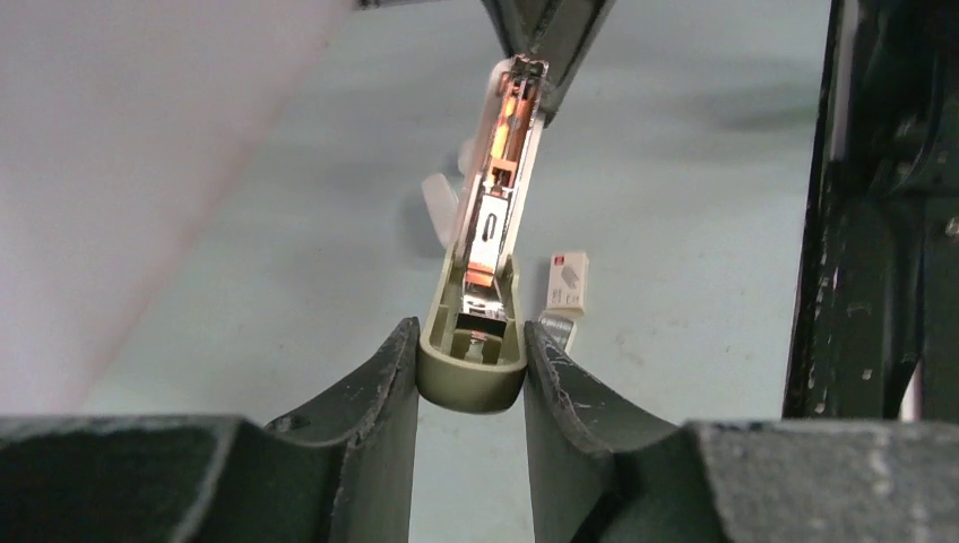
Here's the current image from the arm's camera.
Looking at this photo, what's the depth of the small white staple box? It's 16.8 inches away.
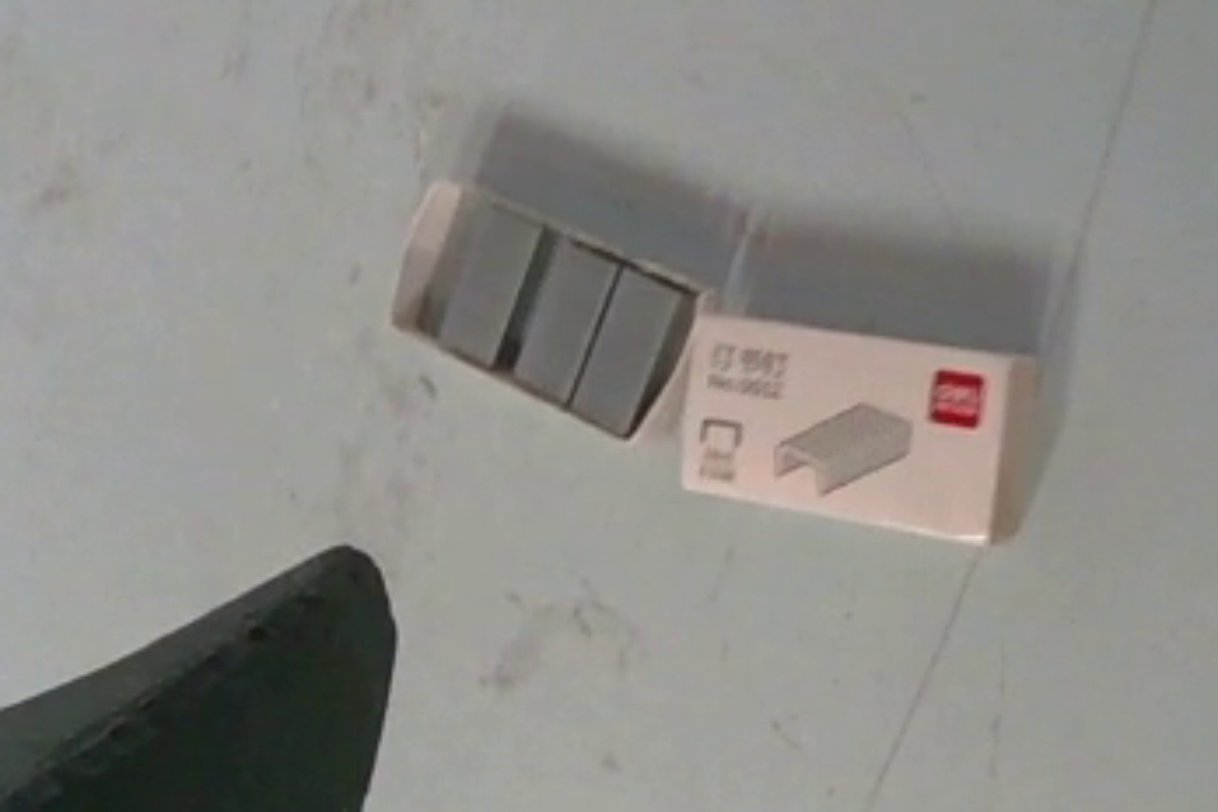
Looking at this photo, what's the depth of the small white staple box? It's 9.5 inches away.
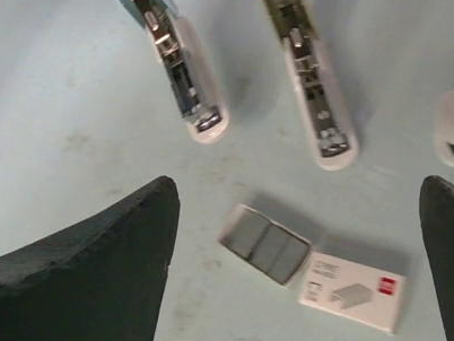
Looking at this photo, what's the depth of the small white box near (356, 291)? It's 10.5 inches away.
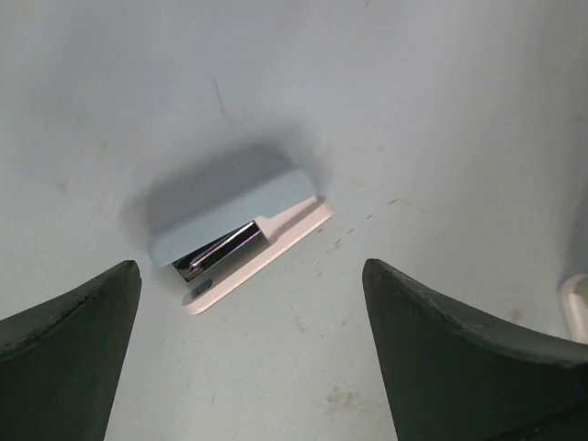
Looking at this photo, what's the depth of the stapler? It's 8.7 inches away.
